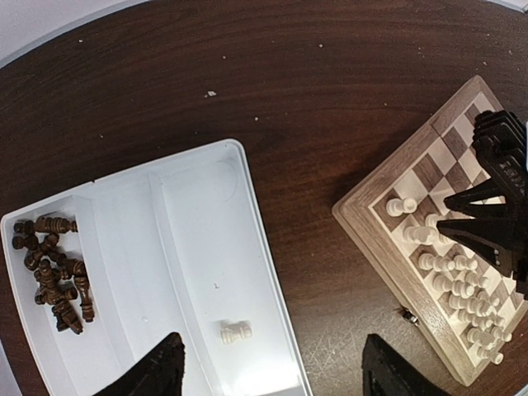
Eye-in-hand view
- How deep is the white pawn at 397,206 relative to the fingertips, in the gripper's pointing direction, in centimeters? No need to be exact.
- 15 centimeters.
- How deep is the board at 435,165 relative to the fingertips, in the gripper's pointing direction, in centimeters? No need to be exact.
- 18 centimeters.
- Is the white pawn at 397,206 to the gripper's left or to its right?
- Right, I think.
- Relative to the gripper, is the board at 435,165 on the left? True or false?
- false
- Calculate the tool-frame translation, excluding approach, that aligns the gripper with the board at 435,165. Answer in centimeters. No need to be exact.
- The gripper should go 17 centimeters right and 2 centimeters up.
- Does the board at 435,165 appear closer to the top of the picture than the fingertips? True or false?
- True.
